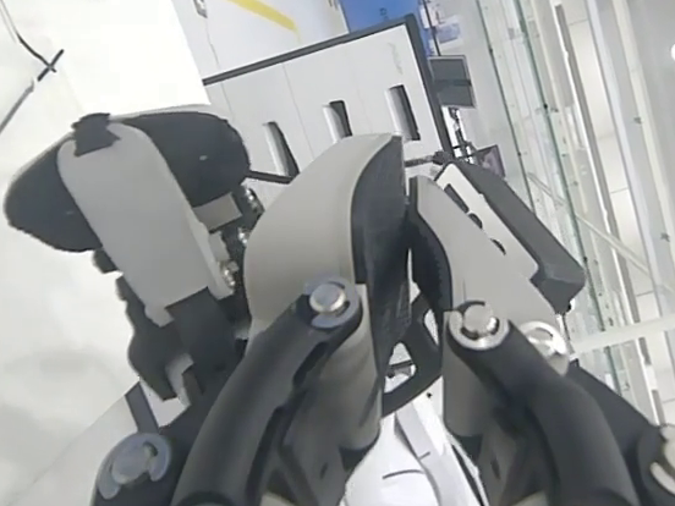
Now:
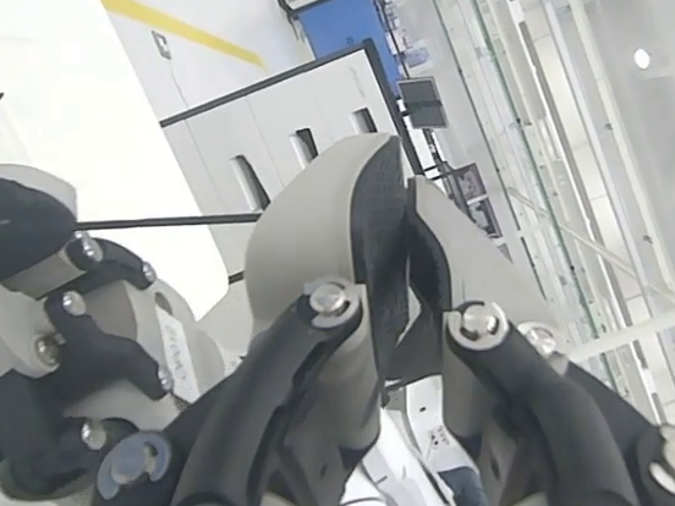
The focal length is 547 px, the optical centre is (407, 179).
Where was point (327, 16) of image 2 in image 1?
out of view
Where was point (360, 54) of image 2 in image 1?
[400, 29]
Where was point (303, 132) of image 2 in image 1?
[337, 104]
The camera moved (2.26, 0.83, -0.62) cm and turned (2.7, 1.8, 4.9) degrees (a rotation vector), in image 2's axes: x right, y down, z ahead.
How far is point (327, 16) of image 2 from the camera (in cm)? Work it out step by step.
Match in image 1: out of view, so can't triangulate
Depth ≈ 416.9 cm
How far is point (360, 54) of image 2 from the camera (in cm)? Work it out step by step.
Match in image 1: (400, 29)
Lens distortion: small
Without the rotation = (400, 29) rotated by (-2.7, -1.8, -4.9) degrees = (371, 58)
Disparity in x = 371 - 360 = 11 px
Pixels from centre = 371 - 407 = -36 px
Depth = (focal length × move right - pixels from centre × move ahead) / disparity = (547 × 2.26 - (-36) × (-0.62)) / 11 = (1236.22 - 22.32) / 11 = 1213.9 / 11 = 110.4 cm
